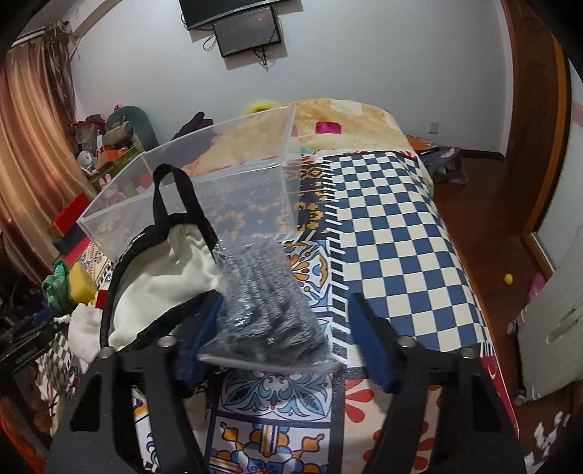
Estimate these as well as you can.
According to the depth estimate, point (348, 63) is 42.3 in from the camera.
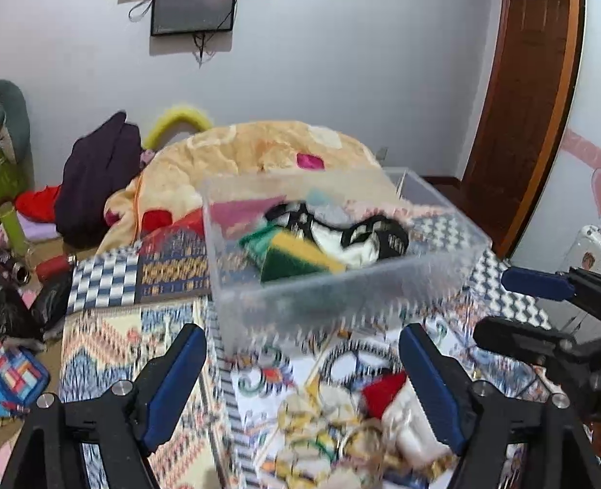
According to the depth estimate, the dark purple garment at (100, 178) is 25.6 in from the camera.
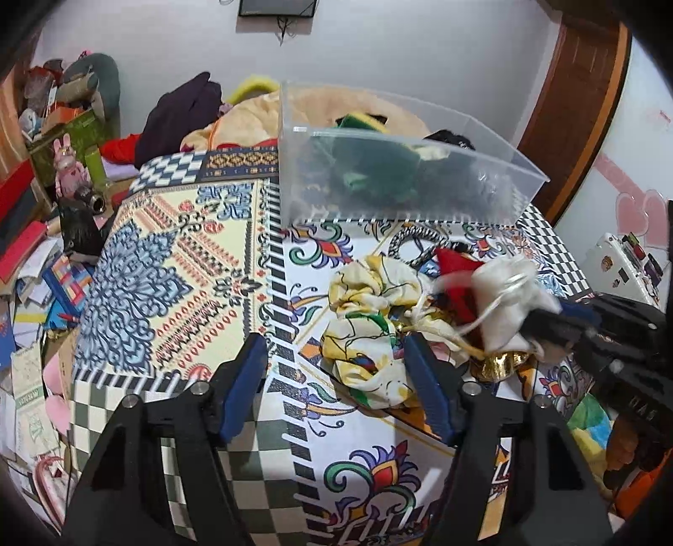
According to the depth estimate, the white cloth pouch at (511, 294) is 4.0 in from the camera.
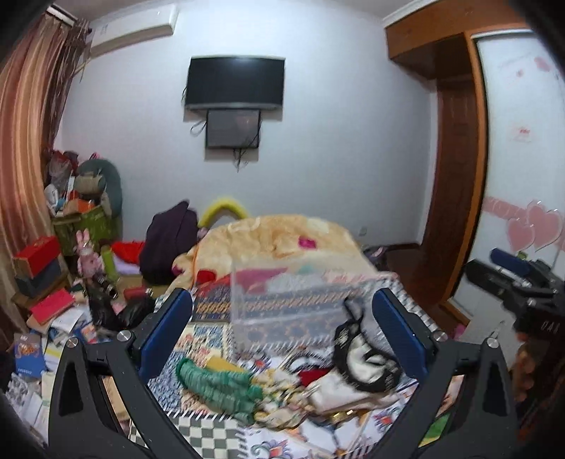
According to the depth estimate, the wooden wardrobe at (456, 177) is 63.7 in from the camera.
